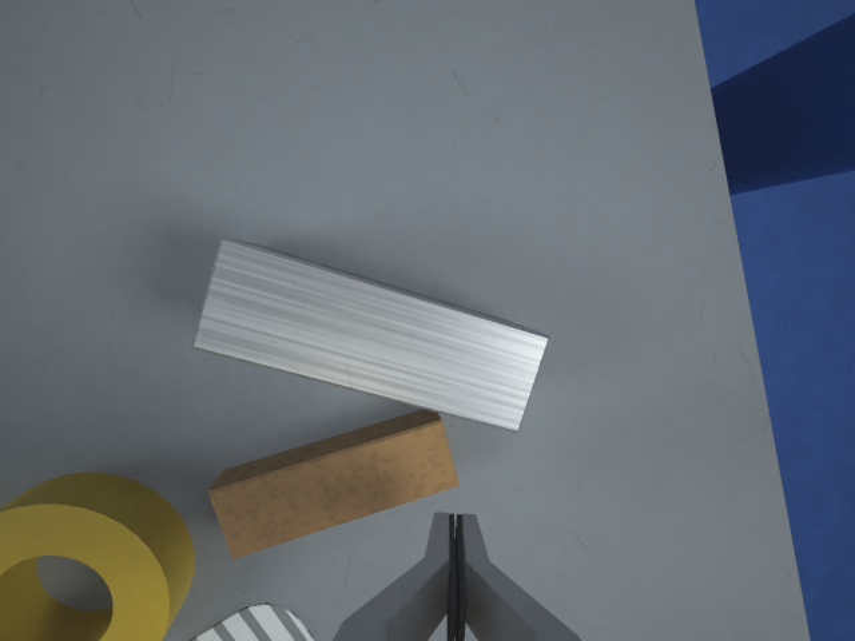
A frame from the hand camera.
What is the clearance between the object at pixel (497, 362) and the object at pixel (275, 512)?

0.8 cm

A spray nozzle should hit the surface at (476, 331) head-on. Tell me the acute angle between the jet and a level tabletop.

90°

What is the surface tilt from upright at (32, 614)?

0°

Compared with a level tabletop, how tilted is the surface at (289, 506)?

0°

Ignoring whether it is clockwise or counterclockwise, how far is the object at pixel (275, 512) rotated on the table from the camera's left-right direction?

15°

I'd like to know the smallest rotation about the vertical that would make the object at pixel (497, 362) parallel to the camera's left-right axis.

17°

